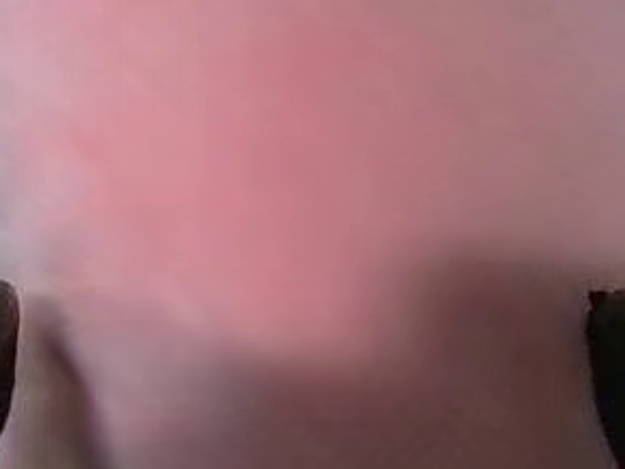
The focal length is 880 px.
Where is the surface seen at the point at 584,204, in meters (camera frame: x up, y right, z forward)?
(0.004, 0.034, 0.113)

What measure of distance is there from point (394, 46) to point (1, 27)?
0.058 meters

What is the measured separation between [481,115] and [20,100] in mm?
62

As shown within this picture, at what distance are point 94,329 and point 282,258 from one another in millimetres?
25

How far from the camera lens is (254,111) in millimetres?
108

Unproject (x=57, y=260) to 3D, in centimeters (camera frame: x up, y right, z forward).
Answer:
(-0.3, -3.3, 11.2)

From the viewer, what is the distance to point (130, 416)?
10.2 centimetres

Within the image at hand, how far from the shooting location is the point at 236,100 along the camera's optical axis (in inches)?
4.28

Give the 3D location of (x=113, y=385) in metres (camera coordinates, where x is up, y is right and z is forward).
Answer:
(-0.018, -0.024, 0.104)

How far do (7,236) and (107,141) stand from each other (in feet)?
0.068

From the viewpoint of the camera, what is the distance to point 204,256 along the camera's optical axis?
0.104 m

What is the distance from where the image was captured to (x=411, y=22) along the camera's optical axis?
0.117m

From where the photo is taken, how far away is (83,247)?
110 millimetres

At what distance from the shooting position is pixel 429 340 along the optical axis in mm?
101

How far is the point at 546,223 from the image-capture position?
4.32 inches

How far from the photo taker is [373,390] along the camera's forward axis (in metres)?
0.099

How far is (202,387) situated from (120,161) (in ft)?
0.101
